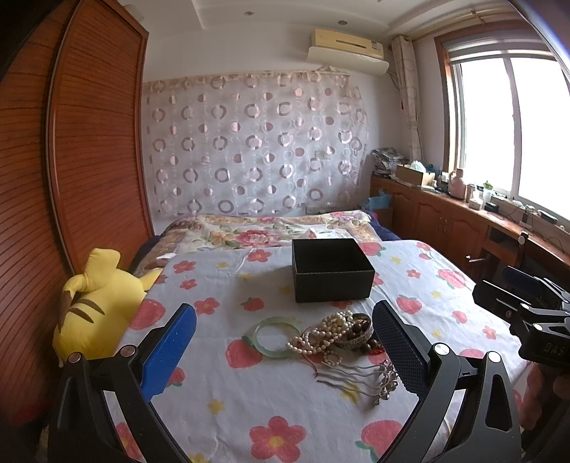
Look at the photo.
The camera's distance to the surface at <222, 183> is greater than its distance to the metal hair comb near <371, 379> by 1.8 meters.
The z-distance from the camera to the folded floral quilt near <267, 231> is 1.3 meters.
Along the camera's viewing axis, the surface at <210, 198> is 2.1 meters out.
